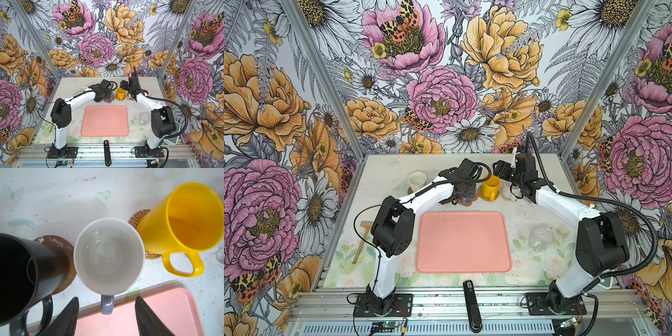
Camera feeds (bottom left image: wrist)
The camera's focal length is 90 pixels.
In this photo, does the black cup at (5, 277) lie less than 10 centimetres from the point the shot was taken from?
No.
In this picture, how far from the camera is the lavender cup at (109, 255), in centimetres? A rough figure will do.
20
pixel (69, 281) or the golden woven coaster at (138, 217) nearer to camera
pixel (69, 281)
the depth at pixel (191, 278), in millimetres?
229
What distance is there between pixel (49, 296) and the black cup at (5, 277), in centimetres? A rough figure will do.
7
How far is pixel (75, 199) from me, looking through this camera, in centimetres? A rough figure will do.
21
